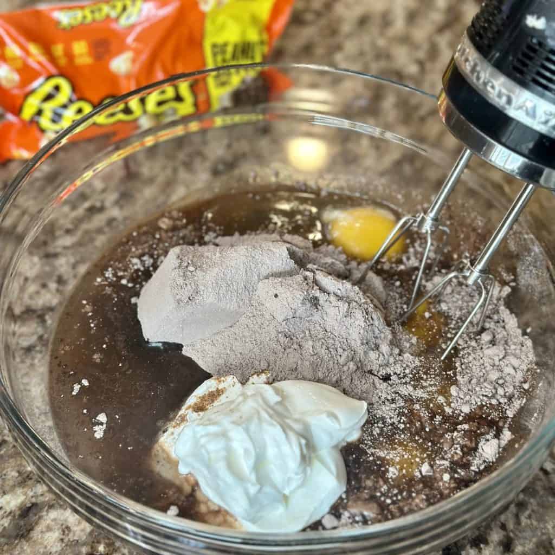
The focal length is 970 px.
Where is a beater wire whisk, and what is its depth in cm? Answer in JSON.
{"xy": [479, 268], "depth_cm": 45.8}
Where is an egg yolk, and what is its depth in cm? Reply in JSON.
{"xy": [363, 232], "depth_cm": 53.2}
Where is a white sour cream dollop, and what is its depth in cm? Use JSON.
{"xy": [270, 449], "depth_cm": 40.4}
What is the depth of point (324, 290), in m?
0.47
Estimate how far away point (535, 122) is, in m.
0.38
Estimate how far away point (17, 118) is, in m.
0.57
